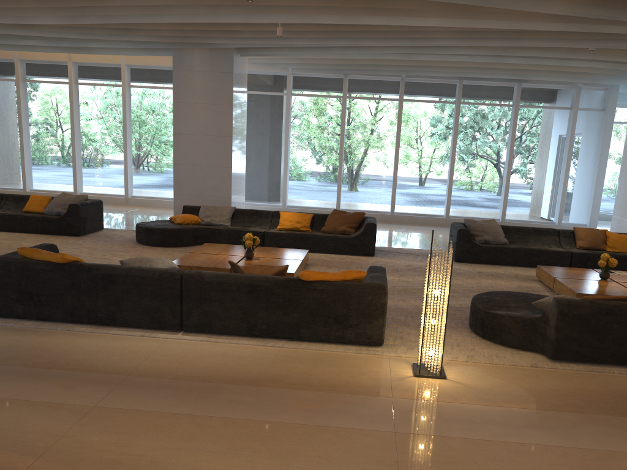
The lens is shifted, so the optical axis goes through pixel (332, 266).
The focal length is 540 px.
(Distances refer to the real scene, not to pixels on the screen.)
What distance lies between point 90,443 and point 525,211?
1245cm

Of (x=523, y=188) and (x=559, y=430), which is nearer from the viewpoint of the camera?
(x=559, y=430)

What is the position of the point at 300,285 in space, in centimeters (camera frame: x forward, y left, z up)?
(487, 28, -17)

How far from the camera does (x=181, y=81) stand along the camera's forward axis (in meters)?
11.0

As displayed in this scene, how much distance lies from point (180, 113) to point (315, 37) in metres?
3.44

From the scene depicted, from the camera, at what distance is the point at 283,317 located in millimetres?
4927

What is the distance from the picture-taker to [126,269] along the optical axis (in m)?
4.97

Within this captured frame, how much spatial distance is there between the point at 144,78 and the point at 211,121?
3.82 metres

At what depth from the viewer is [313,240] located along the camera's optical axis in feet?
29.9

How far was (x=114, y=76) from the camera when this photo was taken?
539 inches

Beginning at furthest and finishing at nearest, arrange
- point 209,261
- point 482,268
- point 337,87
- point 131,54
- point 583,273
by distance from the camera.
1. point 337,87
2. point 131,54
3. point 482,268
4. point 583,273
5. point 209,261

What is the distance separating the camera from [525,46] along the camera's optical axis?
9.29 m

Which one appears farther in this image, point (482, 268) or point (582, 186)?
point (582, 186)

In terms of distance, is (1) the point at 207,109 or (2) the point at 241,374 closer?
(2) the point at 241,374

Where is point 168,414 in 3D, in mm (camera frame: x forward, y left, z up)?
(3575, 1081, -973)

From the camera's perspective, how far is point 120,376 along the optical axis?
4.10m

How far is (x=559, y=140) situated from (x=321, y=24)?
7.17m

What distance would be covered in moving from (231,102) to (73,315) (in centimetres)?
706

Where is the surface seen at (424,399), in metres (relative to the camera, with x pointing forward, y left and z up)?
(4.00, -0.68, -0.98)

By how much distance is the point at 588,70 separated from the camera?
11.8 m

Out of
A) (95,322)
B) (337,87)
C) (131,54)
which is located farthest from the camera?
(337,87)

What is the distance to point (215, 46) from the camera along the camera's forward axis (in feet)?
33.8

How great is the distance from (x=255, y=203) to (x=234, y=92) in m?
3.55
